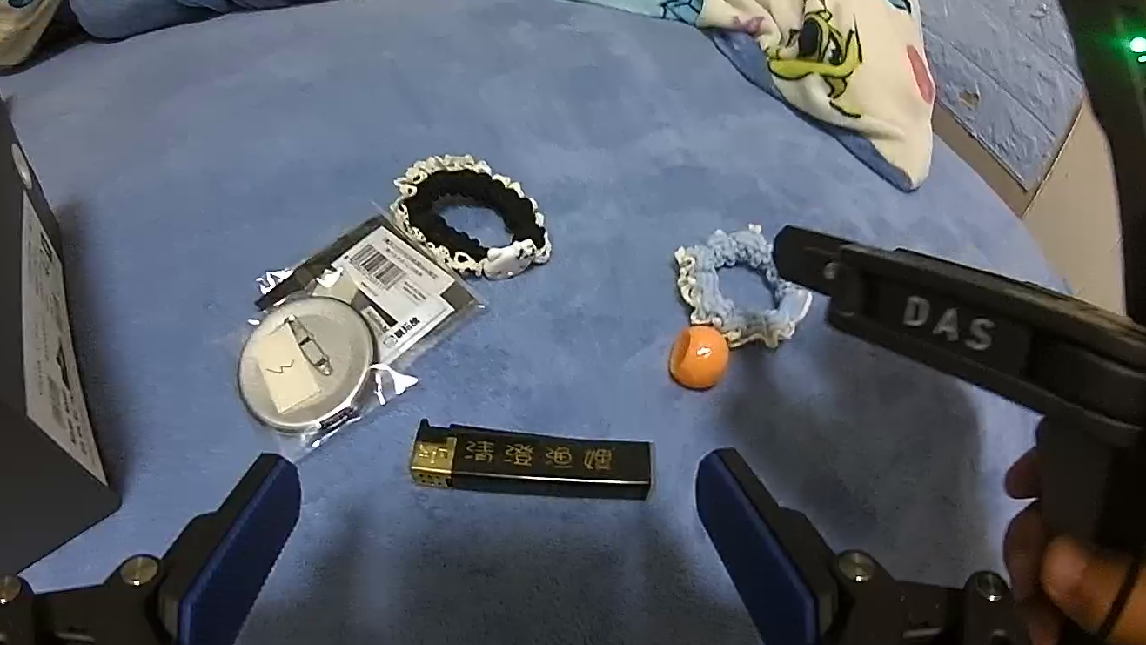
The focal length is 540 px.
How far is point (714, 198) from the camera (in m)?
0.278
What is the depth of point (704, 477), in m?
0.110
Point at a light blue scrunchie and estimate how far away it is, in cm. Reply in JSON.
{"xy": [740, 291], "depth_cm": 22.7}
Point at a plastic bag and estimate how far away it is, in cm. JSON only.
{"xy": [331, 340], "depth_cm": 19.3}
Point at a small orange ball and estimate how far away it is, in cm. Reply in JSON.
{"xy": [699, 358], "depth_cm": 18.8}
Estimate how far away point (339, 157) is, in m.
0.288
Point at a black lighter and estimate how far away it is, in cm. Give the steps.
Pixel: (533, 462)
Endpoints: (412, 452), (653, 476)
Size in the image = sqrt((653 - 412)^2 + (476 - 452)^2) = 242 px
Actual size ≈ 7.9 cm
Distance = focal length * actual size / size in the image = 540 * 7.9 / 242 = 17.6 cm
